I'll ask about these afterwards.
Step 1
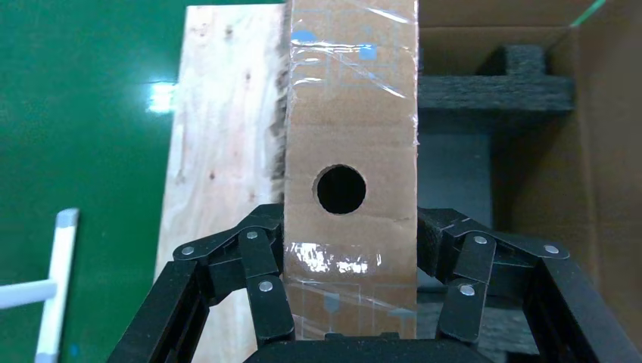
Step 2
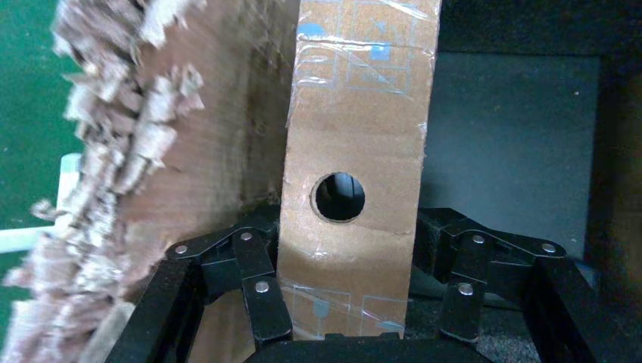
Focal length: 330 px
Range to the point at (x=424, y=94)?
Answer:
Approx. 115 mm.
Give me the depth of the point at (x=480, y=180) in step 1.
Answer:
Approx. 399 mm.
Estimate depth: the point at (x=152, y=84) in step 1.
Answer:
Approx. 445 mm.
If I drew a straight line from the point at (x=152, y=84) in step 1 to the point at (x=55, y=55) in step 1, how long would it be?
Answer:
Approx. 155 mm.
